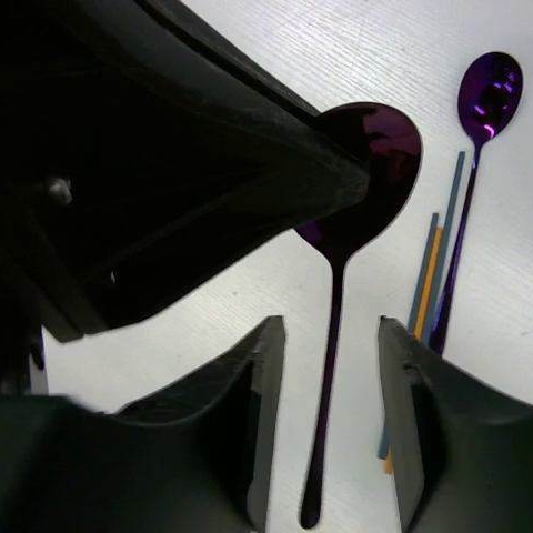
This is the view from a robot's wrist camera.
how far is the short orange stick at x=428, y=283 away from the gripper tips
0.176m

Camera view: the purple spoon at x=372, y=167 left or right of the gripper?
right

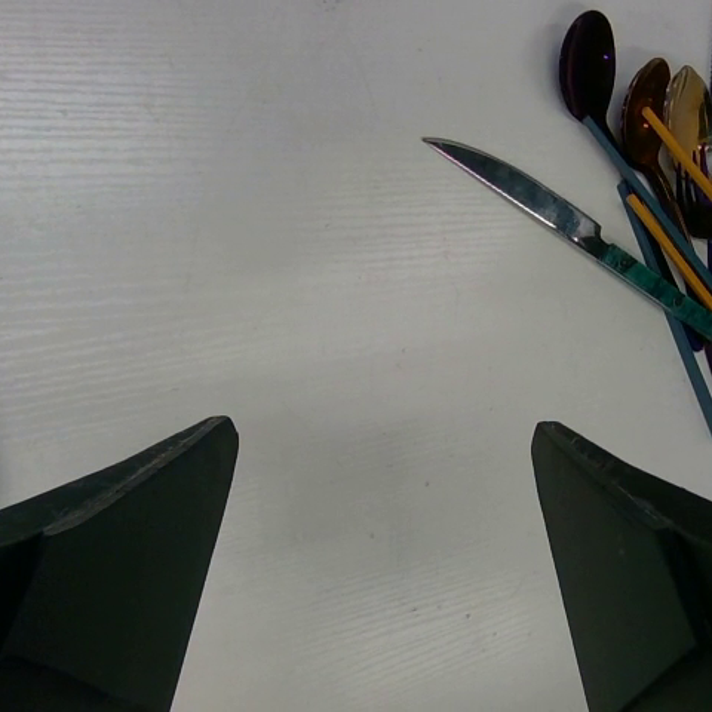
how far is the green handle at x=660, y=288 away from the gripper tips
0.244m

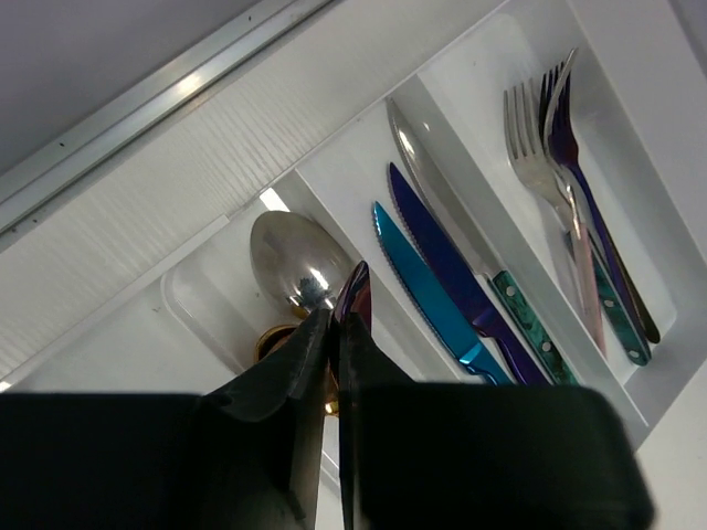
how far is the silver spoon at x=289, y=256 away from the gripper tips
0.077m

